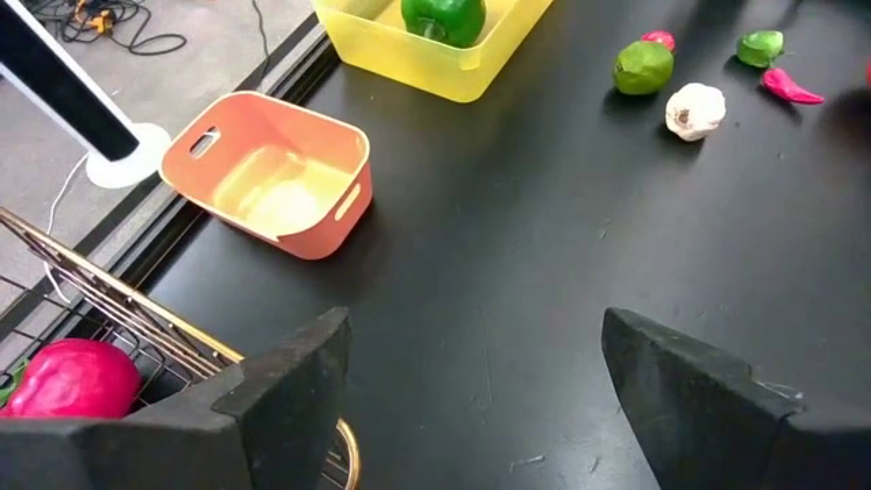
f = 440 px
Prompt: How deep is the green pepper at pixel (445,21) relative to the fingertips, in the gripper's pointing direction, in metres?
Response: 0.362 metres from the fingertips.

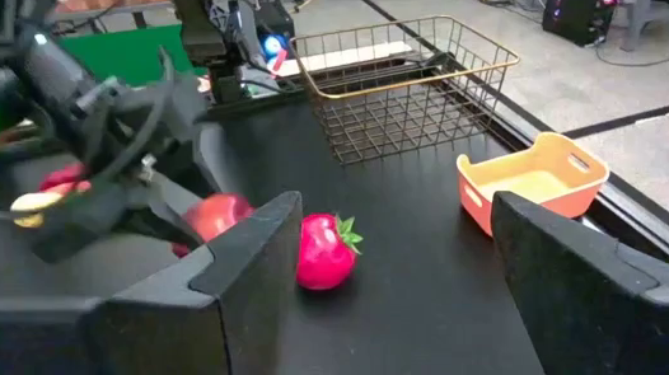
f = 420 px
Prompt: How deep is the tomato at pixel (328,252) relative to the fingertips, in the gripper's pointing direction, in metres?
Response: 0.216 metres from the fingertips.

